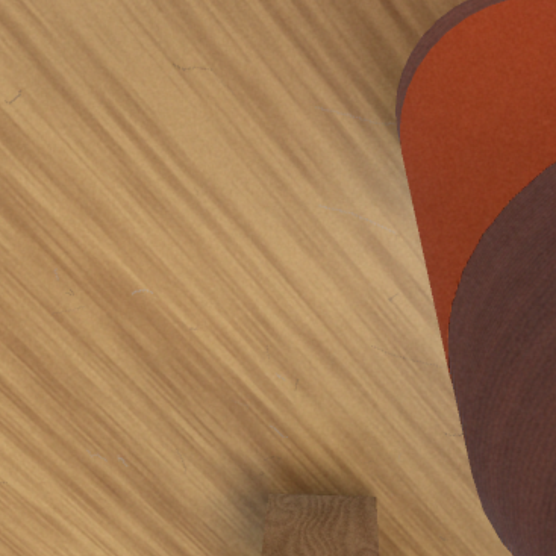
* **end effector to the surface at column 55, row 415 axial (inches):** 2.3
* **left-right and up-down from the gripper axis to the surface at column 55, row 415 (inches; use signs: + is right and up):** -2.1, -2.1
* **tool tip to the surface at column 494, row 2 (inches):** 3.3
